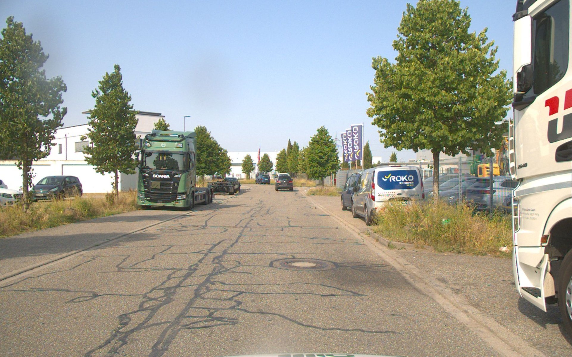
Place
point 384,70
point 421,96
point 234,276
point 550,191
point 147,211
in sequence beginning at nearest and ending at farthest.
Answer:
point 550,191, point 234,276, point 421,96, point 384,70, point 147,211

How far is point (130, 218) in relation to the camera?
60.7ft

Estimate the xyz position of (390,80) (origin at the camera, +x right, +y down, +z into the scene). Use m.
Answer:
(2.32, -2.09, 11.13)

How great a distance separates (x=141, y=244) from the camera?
11.2m

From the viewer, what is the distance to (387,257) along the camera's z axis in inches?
367

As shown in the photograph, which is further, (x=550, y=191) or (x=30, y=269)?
(x=30, y=269)

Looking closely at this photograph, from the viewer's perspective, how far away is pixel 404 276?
24.5ft

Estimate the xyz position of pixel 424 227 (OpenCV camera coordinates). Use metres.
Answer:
(2.82, 1.03, 10.11)

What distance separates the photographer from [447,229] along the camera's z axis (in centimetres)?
979

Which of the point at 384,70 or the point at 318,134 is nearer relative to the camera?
the point at 384,70

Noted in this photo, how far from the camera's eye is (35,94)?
13.5 meters

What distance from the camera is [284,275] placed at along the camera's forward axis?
7.39 m

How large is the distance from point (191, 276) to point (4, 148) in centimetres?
1069

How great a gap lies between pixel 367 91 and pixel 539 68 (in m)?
7.60

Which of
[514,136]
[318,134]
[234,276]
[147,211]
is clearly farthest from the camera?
[318,134]

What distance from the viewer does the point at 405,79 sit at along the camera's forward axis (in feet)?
34.1

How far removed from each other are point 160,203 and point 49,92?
9.52 m

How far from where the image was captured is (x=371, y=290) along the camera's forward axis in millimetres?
6617

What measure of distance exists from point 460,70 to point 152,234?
9024 millimetres

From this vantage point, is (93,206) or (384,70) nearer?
(384,70)

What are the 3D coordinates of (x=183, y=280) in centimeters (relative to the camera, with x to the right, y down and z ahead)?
(-156, 146, 697)

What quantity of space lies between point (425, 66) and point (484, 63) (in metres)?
1.34

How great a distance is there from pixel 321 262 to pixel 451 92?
4.80 metres
